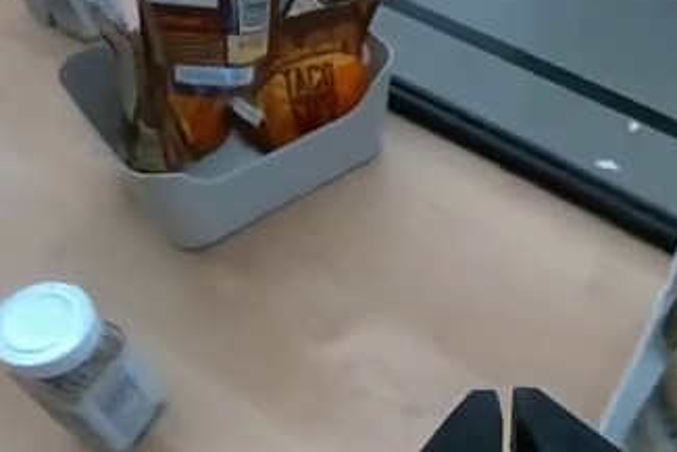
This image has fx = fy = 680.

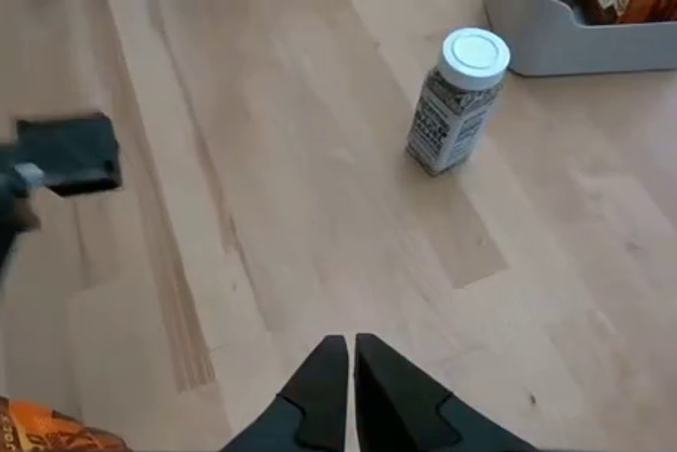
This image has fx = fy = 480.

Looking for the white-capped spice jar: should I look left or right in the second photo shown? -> right
